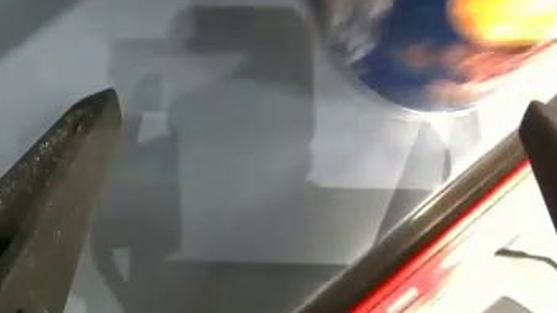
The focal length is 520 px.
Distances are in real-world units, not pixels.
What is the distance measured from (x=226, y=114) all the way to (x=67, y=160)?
69 mm

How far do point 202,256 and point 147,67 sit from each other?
0.209 feet

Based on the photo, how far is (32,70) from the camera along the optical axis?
0.169m

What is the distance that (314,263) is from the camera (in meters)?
0.155

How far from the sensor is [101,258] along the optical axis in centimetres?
15.7

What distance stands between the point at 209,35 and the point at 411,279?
10.1 centimetres

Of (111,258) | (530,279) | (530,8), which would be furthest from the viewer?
(530,279)

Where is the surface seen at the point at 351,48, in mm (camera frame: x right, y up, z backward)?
(22, 33, -156)

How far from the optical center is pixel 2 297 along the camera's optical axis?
7.5 centimetres

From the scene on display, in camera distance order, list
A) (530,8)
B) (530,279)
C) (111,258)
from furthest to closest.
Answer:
1. (530,279)
2. (111,258)
3. (530,8)

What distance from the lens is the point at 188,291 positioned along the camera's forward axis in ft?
0.508

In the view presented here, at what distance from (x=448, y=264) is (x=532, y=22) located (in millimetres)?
93

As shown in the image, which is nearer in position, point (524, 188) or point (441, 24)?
point (441, 24)

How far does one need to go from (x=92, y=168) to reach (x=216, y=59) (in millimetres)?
67

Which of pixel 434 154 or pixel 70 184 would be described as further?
pixel 434 154

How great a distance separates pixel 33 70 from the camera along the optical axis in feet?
0.555

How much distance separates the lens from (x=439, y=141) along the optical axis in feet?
0.530

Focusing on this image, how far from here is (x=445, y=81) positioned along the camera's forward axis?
13.7 cm

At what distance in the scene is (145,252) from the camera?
157 mm

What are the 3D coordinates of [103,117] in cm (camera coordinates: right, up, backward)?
(-4.0, 0.9, -11.8)

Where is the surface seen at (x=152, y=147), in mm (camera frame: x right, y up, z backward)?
(-40, 3, -163)

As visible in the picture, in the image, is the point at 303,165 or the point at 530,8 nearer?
the point at 530,8

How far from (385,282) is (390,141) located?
0.141ft
